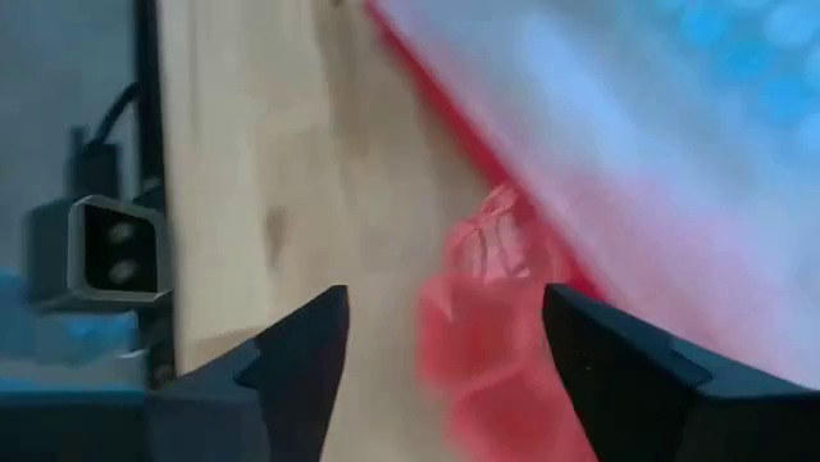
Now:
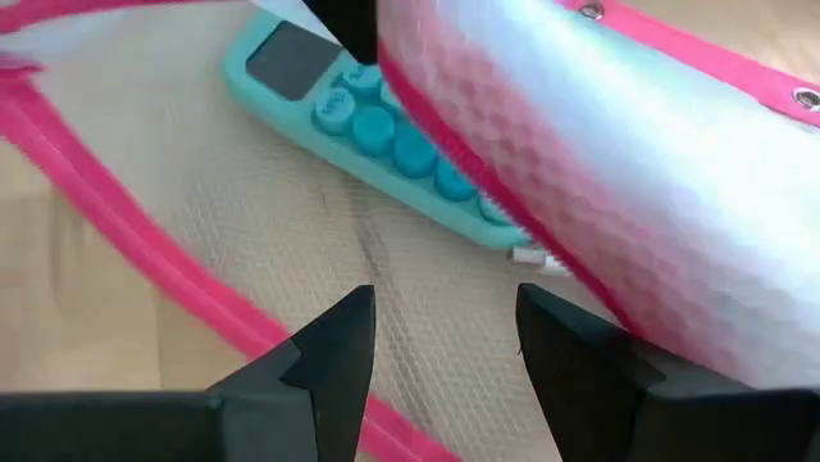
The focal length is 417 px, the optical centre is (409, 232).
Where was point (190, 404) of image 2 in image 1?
on the gripper
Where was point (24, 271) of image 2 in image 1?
[335, 188]
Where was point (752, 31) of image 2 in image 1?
out of view
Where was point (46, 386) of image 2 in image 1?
[370, 290]
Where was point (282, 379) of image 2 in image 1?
on the gripper
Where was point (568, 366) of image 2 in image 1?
on the gripper
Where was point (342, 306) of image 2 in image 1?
on the gripper
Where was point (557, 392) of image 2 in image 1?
on the gripper
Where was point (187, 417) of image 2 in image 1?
on the gripper
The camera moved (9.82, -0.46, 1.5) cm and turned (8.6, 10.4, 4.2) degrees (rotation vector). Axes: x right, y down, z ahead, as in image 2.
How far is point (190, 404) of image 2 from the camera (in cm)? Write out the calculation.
Same point in image 1: it moves with the camera, so can't triangulate
Depth ≈ 3.4 cm
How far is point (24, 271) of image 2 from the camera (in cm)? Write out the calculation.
Same point in image 1: (335, 188)
Lens distortion: small
Corrected for the turn = (335, 188) rotated by (-8.6, -10.4, -4.2) degrees = (253, 259)
Shift in x = 253 − 24 = 229 px
Pixels from centre = 253 − 409 = -156 px
Depth = (focal length × move right − pixels from centre × move ahead) / shift = (417 × 9.82 − (-156) × 1.5) / 229 = (4094.94 − (-234)) / 229 = 4328.94 / 229 = 18.9 cm
